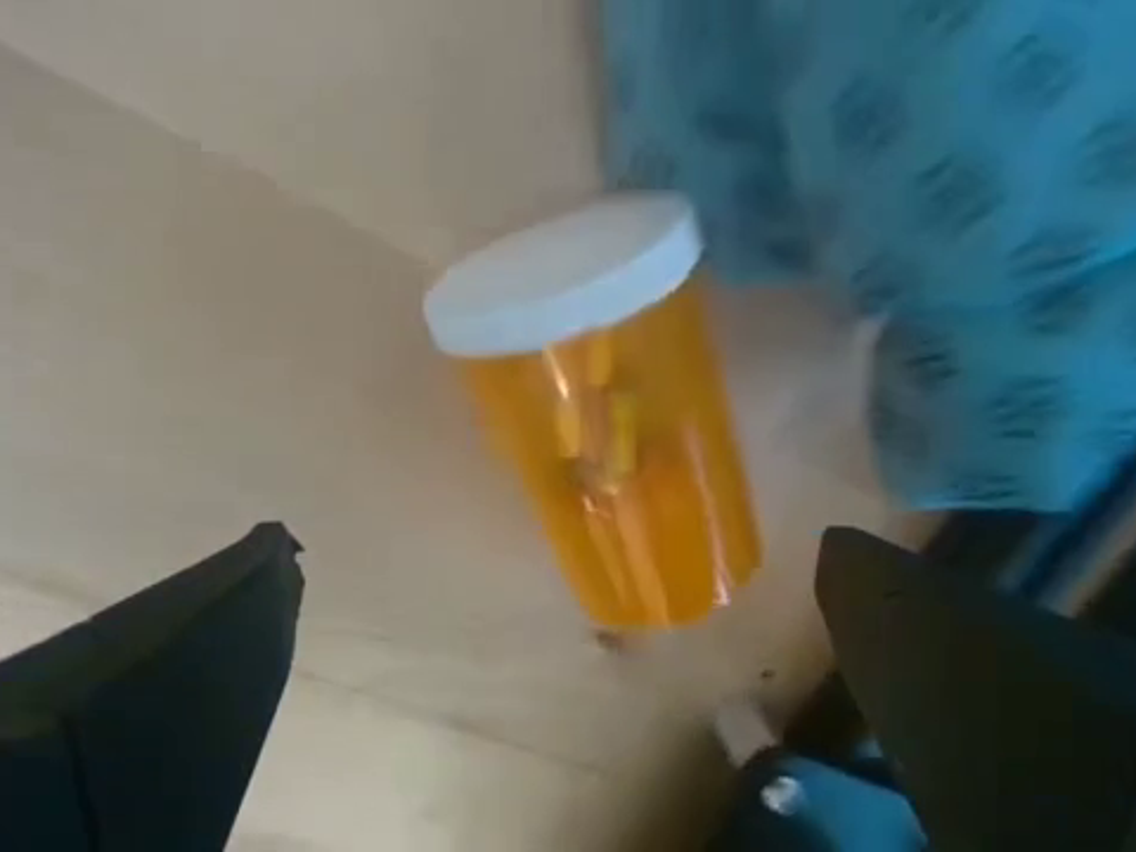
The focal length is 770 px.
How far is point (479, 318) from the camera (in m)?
0.134
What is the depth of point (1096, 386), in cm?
12.4
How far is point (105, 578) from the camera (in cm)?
15.5
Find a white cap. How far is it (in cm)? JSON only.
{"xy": [595, 240], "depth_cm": 13.6}
